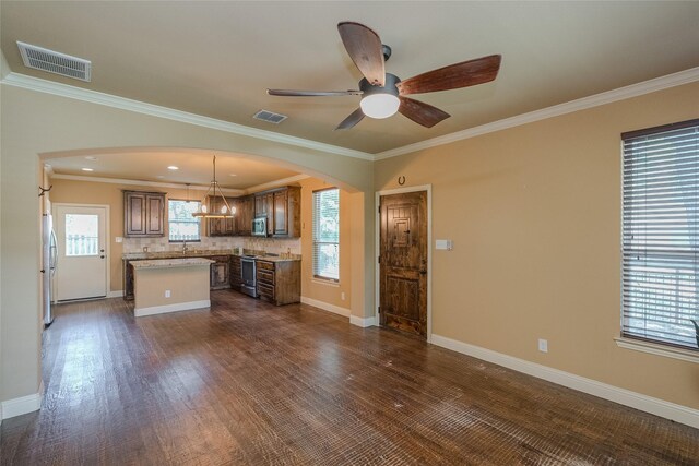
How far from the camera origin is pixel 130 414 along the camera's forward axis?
8.68 feet

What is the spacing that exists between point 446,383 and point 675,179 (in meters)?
2.66

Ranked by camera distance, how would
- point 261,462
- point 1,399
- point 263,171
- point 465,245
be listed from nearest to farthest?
point 261,462, point 1,399, point 465,245, point 263,171

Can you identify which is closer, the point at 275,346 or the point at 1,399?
the point at 1,399

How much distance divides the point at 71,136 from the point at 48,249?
3193mm

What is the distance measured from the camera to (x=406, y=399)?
2.86m

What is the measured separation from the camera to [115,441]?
2295 millimetres

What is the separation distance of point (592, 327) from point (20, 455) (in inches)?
184

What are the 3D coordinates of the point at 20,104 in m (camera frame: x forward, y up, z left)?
(2.59, 1.06, 2.72)

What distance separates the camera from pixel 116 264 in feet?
24.0

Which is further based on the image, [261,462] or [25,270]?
[25,270]

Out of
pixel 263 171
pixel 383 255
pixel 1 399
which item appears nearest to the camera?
pixel 1 399

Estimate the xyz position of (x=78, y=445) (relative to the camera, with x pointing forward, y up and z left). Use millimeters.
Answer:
(2242, -1524, 1942)

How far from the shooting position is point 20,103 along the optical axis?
2.58 meters

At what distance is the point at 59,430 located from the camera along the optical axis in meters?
2.42

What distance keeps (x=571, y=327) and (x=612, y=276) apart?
2.04ft

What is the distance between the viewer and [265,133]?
3963 mm

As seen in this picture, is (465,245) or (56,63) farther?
(465,245)

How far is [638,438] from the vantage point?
7.67 ft

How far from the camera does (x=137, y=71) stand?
2492mm

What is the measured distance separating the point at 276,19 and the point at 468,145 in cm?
283

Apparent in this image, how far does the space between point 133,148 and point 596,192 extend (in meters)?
4.54

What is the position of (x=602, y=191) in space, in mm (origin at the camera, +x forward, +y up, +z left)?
(2912, 386, -2350)
